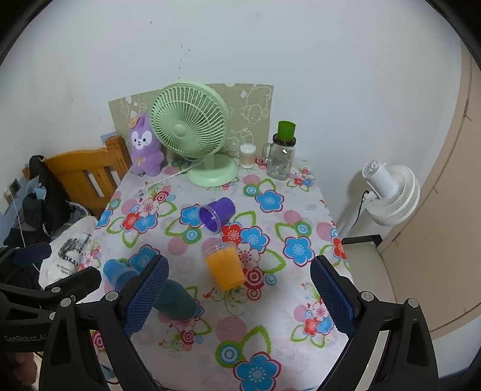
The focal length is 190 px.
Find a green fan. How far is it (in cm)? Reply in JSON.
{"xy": [189, 115], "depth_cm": 36.7}
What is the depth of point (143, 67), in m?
0.422
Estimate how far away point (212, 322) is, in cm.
30.5
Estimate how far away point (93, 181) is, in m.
0.731
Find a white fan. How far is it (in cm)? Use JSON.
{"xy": [393, 198], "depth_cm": 55.5}
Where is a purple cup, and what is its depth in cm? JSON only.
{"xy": [214, 215], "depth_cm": 40.7}
